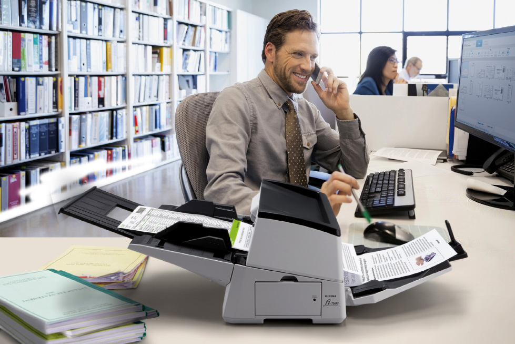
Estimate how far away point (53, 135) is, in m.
3.94
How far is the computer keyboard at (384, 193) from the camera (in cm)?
142.0
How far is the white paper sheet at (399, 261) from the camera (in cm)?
89.1
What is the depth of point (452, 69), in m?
5.26
